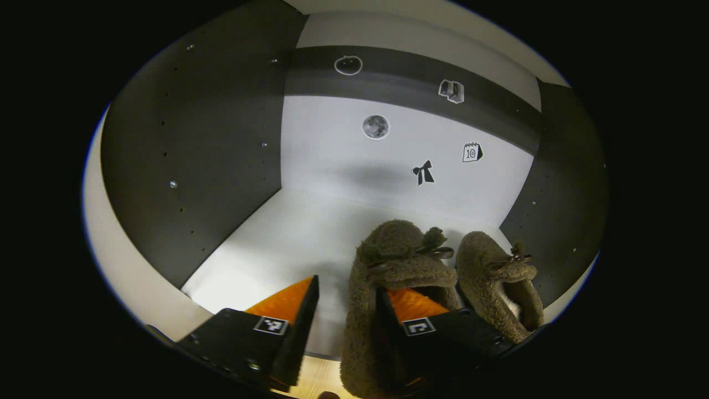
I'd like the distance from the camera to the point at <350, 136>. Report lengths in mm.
256 mm
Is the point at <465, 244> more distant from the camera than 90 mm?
yes
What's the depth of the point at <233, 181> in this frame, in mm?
184 mm
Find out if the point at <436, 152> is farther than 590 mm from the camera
no
